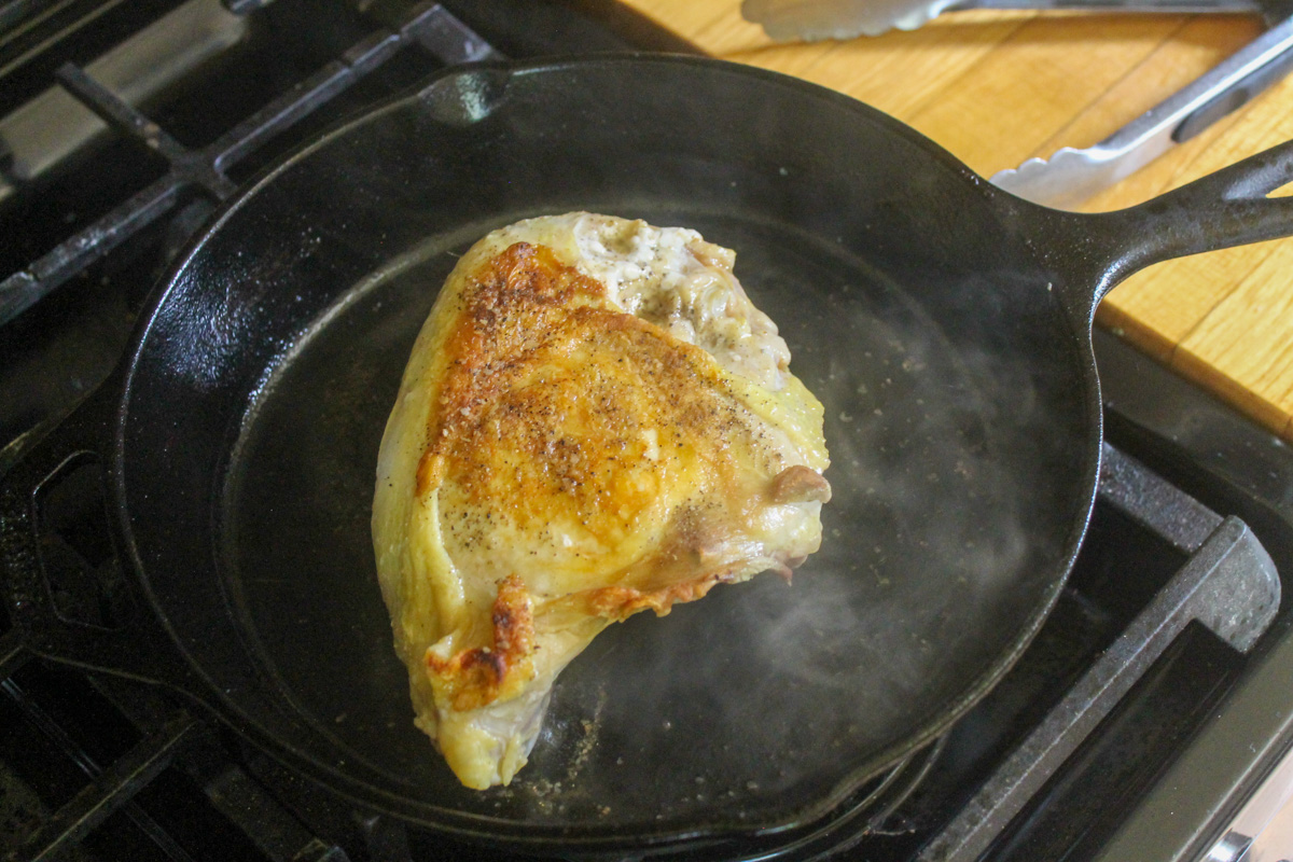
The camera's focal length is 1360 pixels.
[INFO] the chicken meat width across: 13.0cm
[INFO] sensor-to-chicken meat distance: 40.3cm
